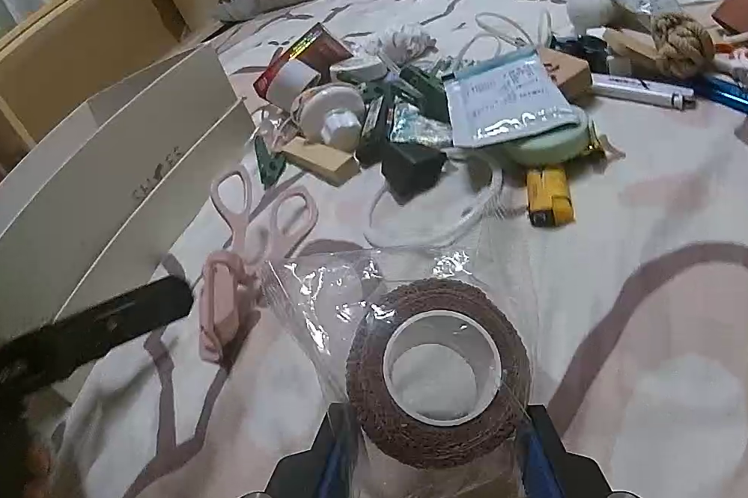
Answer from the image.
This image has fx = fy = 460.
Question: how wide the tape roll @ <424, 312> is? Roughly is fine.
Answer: 4 centimetres

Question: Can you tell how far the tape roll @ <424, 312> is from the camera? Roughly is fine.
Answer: 11 centimetres

